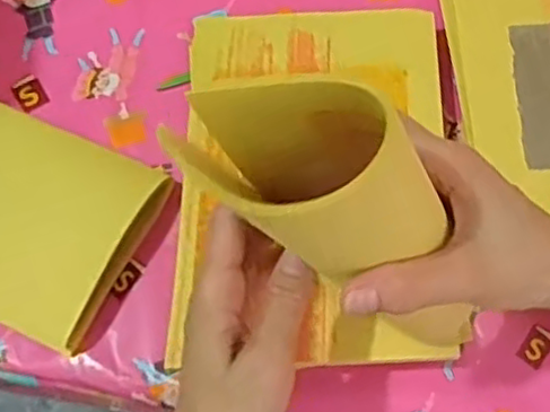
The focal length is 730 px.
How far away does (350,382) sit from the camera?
1.413 feet

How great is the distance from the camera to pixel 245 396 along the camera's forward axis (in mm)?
340

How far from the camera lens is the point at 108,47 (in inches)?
21.48

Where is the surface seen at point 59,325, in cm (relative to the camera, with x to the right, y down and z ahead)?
(-12.0, 6.7, 46.5)

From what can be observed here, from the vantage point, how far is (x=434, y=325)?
409mm

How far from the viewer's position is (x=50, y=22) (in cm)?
56.2

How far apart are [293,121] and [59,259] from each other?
220 mm

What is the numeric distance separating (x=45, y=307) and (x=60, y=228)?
1.88 inches

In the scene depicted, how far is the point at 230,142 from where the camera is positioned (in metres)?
0.333

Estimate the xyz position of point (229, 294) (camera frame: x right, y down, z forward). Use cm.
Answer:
(-1.9, 4.1, 36.4)

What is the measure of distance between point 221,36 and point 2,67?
0.522 ft

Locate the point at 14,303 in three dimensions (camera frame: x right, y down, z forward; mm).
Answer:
(-147, 54, 475)

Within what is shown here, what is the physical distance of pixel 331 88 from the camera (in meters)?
0.291

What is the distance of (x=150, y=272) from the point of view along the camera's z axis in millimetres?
478

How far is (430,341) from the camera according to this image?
407mm
